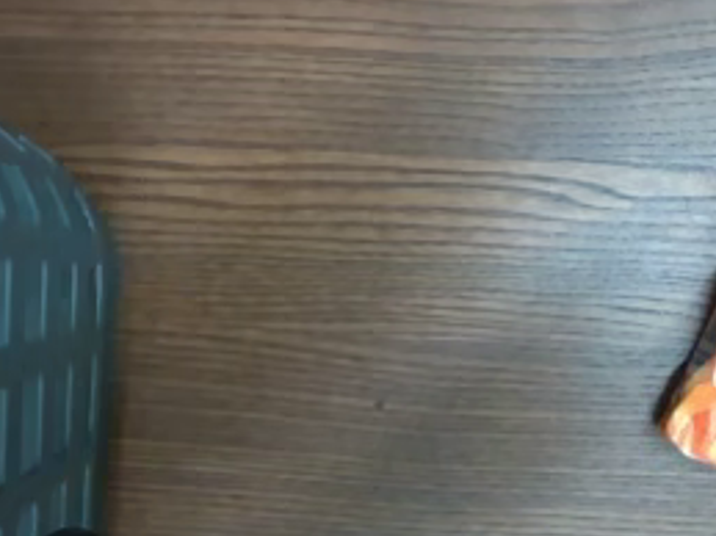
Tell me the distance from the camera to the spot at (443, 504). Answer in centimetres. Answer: Approximately 35.3 cm
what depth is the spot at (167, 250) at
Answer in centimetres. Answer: Approximately 37.1 cm
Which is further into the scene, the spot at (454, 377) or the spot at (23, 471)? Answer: The spot at (454, 377)
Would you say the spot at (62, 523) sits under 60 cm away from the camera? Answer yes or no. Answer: Yes
